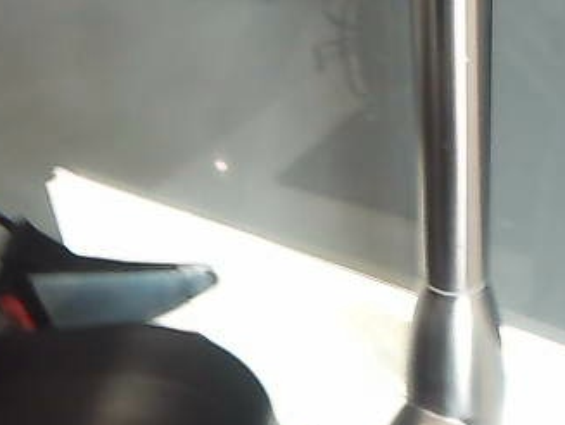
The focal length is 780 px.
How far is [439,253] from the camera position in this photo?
272 millimetres

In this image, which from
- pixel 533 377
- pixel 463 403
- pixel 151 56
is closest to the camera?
pixel 463 403

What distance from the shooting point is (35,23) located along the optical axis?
44.9cm

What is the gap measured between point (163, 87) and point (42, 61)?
0.309 feet

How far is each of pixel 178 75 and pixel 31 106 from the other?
0.138m

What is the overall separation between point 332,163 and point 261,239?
8.7cm

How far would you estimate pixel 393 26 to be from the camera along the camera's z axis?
30.9 cm

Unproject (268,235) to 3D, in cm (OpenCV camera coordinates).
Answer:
(-0.7, 1.3, 43.3)

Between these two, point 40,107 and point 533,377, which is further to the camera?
point 40,107

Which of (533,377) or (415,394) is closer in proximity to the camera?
(415,394)

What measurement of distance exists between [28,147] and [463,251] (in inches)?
13.65

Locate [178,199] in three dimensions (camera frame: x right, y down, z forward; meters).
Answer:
(-0.060, -0.008, 0.463)

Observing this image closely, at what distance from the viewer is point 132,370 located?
0.270ft

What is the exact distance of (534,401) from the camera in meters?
0.364

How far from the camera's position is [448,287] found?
0.278 meters

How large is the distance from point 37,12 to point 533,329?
0.312 meters

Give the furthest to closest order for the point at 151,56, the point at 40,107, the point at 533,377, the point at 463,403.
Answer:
the point at 40,107 → the point at 151,56 → the point at 533,377 → the point at 463,403

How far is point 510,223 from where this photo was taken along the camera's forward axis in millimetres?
331

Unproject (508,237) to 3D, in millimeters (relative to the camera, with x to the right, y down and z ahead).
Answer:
(98, 11, 336)

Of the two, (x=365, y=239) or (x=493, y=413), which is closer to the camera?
(x=493, y=413)

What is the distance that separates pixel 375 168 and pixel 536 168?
0.076 m

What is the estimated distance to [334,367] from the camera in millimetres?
413

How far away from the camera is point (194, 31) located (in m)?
0.378
